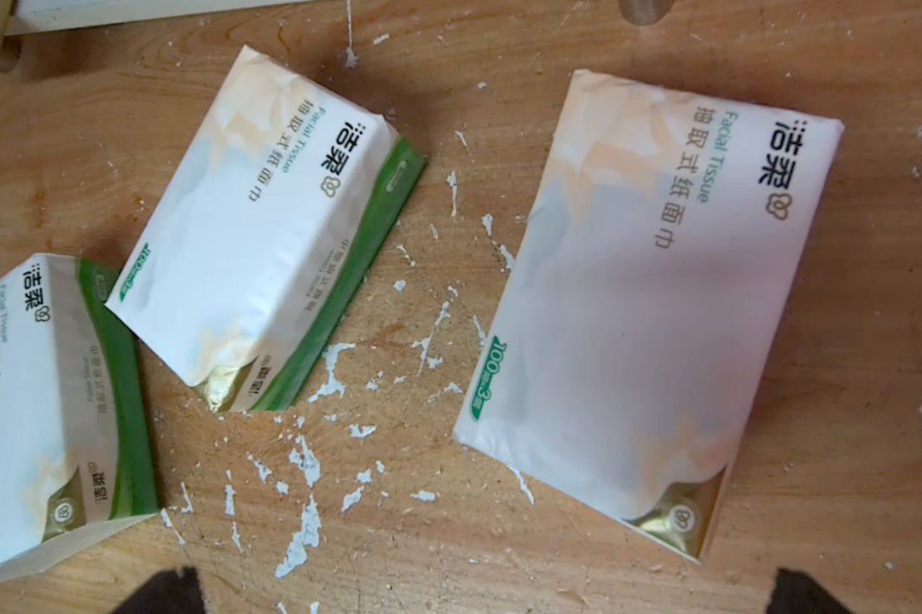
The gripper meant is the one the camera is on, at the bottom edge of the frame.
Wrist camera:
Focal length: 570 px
**What is the separation between the fingertips and the white tissue pack located at (608, 397)?**
approximately 94 millimeters

